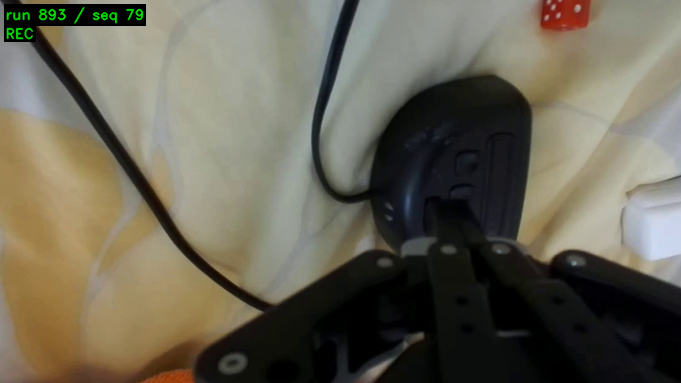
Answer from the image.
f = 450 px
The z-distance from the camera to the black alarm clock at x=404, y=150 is 19.1 centimeters.
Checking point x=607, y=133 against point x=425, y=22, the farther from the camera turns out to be point x=607, y=133.
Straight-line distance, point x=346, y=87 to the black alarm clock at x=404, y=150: 3.7 centimeters.
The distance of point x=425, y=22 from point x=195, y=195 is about 12.5 centimeters.
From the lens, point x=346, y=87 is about 19.6 centimeters away.
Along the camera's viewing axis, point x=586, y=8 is 20.1 centimeters out.
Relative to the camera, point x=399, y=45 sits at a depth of 19.1 centimeters.
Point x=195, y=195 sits 20.5 centimeters from the camera.
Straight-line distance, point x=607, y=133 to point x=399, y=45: 12.7 centimeters.
